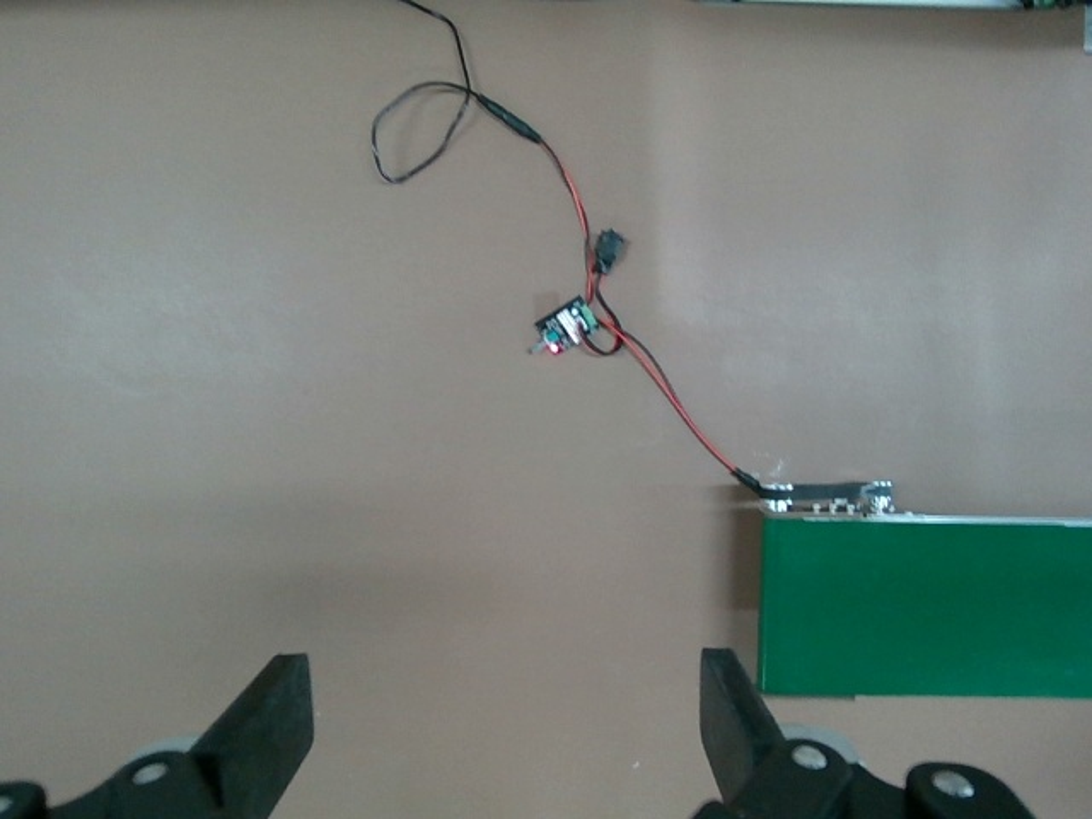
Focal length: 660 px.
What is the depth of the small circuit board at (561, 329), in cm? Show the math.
Actual size ≈ 6.5 cm
Edge pixels: (529, 350), (590, 312)
Apparent size = √((590 - 529)² + (350 - 312)²) = 72 px
Distance from the camera = focal length · actual size / apparent size = 660 · 6.5 / 72 = 59.6 cm
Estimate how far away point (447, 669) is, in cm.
62.1
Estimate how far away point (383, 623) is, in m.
0.62
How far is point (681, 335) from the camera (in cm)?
60.9
